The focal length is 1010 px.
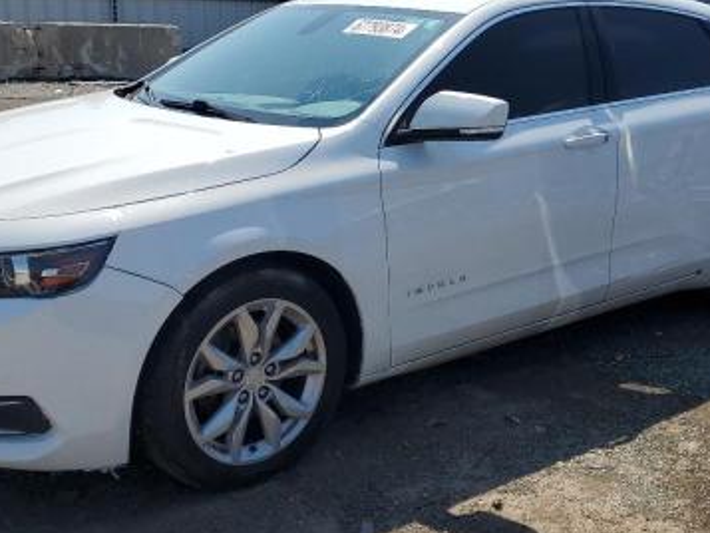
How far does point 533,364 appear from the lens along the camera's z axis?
4650 mm

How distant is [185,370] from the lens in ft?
10.2

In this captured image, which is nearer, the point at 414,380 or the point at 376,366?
the point at 376,366

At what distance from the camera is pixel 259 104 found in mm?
3827

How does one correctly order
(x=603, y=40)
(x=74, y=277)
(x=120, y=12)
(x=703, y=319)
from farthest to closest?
(x=120, y=12) → (x=703, y=319) → (x=603, y=40) → (x=74, y=277)

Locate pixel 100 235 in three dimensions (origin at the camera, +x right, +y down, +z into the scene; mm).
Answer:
(-750, -91, 2945)

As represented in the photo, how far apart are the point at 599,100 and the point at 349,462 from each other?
1.89m

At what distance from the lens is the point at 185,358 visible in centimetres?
311

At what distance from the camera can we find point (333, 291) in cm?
350

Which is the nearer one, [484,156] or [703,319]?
[484,156]

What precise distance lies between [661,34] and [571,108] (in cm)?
83

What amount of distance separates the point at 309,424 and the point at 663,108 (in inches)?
87.2

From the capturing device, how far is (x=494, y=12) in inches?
159

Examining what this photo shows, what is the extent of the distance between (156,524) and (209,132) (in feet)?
4.40

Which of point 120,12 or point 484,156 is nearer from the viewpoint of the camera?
point 484,156

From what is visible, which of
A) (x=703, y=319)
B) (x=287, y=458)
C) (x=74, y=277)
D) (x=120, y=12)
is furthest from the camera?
(x=120, y=12)

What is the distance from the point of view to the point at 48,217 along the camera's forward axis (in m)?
2.96

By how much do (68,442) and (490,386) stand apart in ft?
6.60

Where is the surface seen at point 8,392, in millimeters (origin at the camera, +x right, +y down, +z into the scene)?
(-1005, 366, 2918)

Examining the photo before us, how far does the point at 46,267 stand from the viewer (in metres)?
2.91

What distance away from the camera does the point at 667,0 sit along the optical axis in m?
4.80

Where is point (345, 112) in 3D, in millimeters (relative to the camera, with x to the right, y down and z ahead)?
(-36, -558, 3623)

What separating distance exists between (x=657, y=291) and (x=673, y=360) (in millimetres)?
329
